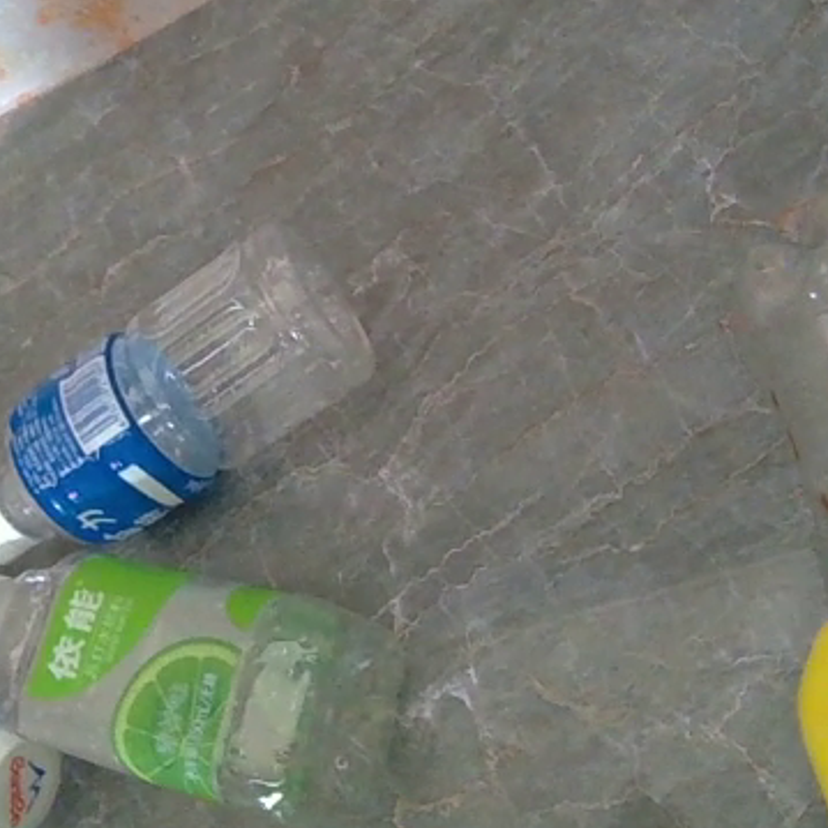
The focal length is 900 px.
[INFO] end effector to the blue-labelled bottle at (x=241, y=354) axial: 18.6 cm
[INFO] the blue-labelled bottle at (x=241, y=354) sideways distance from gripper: Left by 3.5 cm
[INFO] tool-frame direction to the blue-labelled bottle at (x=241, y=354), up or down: Down
